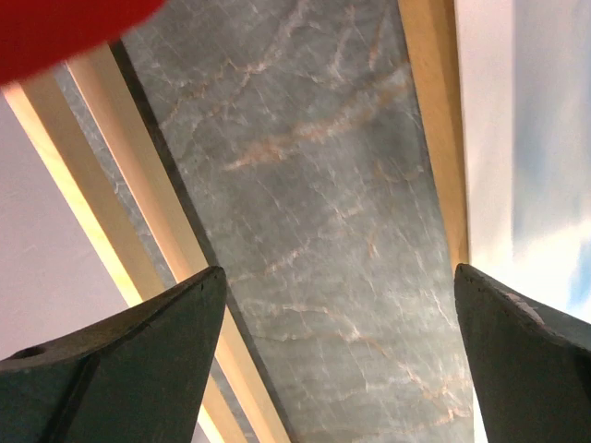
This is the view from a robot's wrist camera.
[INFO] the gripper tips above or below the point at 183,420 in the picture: Above.
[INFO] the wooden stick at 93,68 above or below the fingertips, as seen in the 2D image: Above.
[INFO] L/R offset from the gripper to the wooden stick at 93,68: Left 94 mm.
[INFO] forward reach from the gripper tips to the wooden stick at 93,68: 64 mm.
